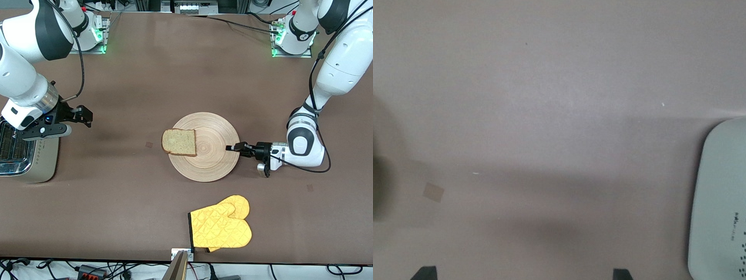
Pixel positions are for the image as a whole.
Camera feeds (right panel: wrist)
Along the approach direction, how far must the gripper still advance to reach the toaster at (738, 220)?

about 149 mm

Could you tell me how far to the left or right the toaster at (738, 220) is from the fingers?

right 216 mm

